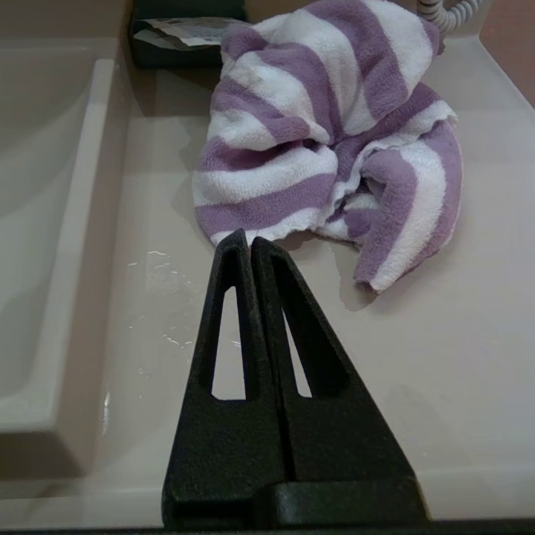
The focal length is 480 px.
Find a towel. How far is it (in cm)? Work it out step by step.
Location: (331, 154)
Opposite edges: (211, 108), (462, 163)
Span in the image = √((462 - 211)² + (163 - 108)²) = 257 px
Actual span ≈ 16.6 cm
Depth = focal length × actual span / span in the image = 480 × 16.6 / 257 = 31.0 cm
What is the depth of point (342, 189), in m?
0.32
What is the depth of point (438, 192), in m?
0.29
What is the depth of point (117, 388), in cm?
26.2
